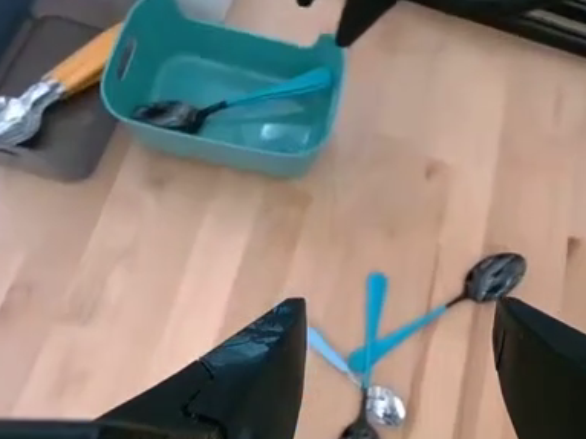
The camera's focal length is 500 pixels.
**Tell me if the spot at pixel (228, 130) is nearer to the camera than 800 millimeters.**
Yep

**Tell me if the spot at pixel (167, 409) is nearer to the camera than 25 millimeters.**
Nope

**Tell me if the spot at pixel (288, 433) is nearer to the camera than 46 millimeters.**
Nope

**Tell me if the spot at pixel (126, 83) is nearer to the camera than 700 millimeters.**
Yep

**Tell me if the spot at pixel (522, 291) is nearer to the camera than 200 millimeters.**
Nope

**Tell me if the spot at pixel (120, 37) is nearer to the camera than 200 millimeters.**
Nope

